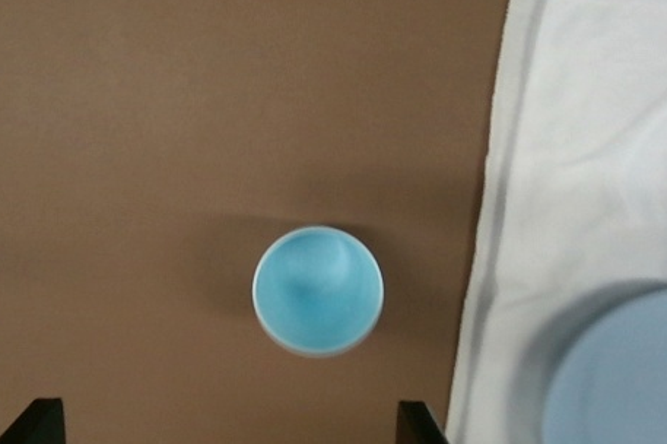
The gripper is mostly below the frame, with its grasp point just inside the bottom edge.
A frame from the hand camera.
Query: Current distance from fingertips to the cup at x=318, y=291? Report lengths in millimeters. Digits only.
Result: 242
